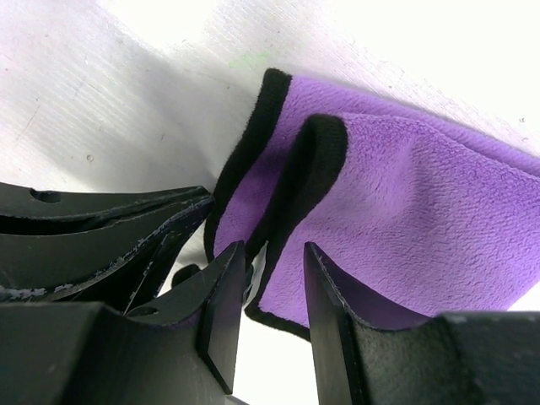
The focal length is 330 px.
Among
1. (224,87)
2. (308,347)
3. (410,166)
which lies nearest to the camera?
(410,166)

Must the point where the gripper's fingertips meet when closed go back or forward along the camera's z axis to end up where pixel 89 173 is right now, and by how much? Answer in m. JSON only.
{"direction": "forward", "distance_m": 0.034}

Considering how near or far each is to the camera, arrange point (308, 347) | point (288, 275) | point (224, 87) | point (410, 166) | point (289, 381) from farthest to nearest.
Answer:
point (289, 381)
point (308, 347)
point (288, 275)
point (224, 87)
point (410, 166)

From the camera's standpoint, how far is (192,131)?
6.29 inches

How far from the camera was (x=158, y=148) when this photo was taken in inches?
6.60

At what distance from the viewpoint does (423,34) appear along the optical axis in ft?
0.408

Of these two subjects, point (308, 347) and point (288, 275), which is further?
point (308, 347)

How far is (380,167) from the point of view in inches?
4.77

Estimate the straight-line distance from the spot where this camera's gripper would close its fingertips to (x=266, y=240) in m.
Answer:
0.012

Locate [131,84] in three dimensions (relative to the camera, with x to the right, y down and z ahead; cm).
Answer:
(-6.7, -5.6, 15.1)

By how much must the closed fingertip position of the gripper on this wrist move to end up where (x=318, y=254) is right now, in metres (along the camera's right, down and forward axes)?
(0.017, -0.001, -0.028)

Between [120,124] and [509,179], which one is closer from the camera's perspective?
[509,179]

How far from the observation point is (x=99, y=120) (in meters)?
0.163

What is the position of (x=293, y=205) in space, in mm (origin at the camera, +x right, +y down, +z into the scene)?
(7, -1, 141)

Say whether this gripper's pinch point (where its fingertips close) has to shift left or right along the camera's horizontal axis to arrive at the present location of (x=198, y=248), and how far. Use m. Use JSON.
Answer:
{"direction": "left", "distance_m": 0.046}

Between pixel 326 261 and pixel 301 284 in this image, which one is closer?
pixel 326 261

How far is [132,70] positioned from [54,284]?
0.347 ft

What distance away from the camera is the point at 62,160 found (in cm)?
18.1

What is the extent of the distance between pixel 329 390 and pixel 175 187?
133mm

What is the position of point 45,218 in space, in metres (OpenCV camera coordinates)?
(-0.070, 0.003, 0.099)

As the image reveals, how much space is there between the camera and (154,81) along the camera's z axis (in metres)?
0.149

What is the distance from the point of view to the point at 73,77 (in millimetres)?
153

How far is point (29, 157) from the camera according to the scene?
183 millimetres

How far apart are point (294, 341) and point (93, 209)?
0.576 feet

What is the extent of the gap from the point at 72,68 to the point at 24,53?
0.073 ft

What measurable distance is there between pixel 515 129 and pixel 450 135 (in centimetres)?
2.8

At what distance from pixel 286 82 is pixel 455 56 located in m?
0.066
